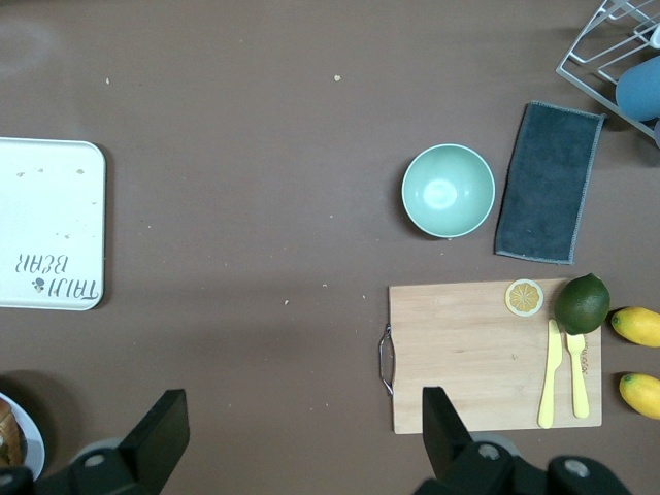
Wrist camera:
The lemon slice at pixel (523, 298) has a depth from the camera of 61.1 centimetres.
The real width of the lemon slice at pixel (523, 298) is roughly 5.8 centimetres.
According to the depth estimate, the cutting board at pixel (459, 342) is 61.8 centimetres from the camera.
